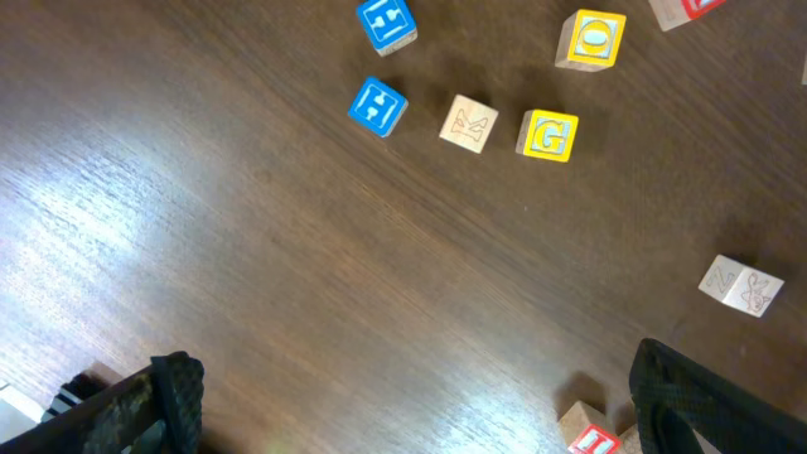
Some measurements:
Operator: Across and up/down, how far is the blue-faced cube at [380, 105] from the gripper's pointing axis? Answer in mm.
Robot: Left by 16 millimeters, up by 25 millimeters
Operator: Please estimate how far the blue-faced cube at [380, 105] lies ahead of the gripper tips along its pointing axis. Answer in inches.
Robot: ~8.4 inches
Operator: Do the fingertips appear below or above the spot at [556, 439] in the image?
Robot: Above
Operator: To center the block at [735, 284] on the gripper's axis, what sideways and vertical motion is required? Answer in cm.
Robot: Right by 23.3 centimeters, down by 8.9 centimeters
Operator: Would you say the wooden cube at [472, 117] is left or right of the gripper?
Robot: Right
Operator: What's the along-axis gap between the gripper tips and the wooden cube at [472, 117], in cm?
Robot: ~20.7 centimeters
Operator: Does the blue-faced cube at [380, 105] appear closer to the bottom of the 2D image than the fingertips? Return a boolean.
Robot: False
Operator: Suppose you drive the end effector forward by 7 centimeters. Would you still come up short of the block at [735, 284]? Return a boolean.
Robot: True
